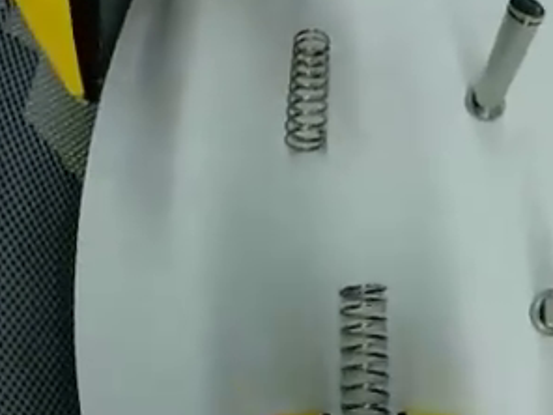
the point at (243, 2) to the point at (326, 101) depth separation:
1.3 inches
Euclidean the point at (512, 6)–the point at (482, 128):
2.3 inches
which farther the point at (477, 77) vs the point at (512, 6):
the point at (477, 77)
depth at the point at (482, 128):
5.5 inches
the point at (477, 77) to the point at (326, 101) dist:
2.6 inches
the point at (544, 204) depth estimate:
4.9 inches
